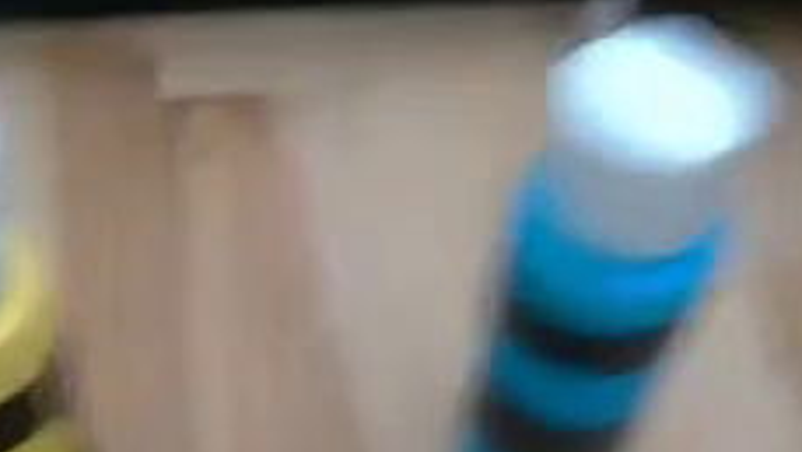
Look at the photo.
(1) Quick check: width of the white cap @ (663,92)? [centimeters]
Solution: 2.8 cm
